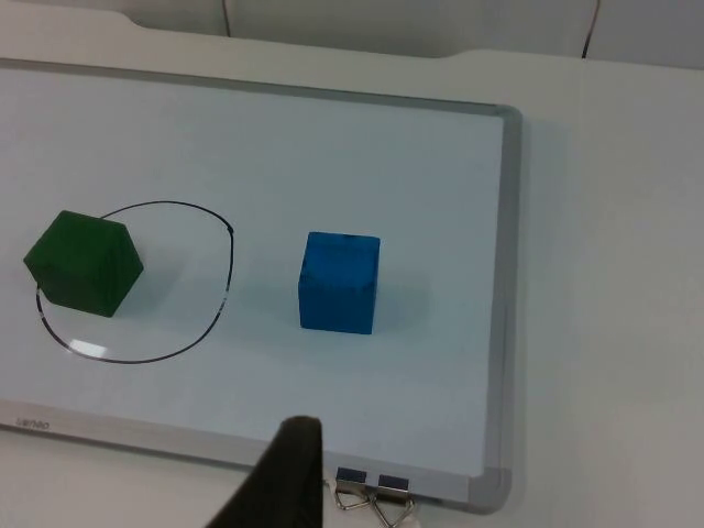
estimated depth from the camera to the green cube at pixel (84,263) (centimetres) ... 45
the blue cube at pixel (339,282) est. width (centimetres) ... 5
